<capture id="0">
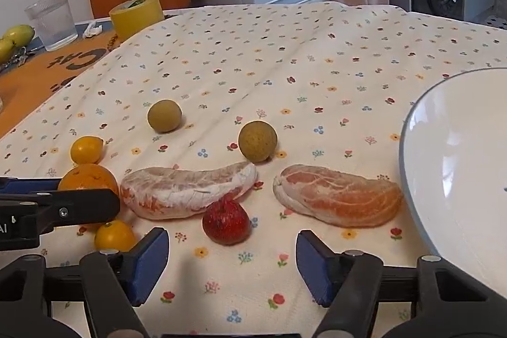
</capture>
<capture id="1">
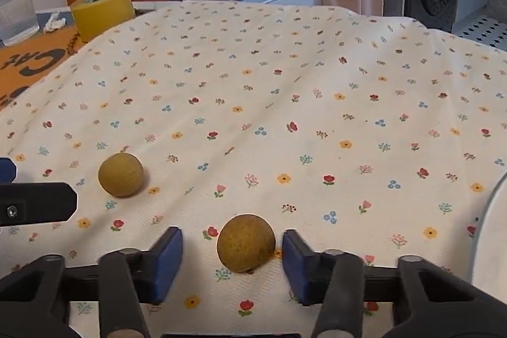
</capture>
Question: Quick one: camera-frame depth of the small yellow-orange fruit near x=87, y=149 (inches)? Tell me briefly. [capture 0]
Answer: Close to 11 inches.

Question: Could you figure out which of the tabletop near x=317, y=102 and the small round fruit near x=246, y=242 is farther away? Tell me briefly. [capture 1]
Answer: The tabletop is further.

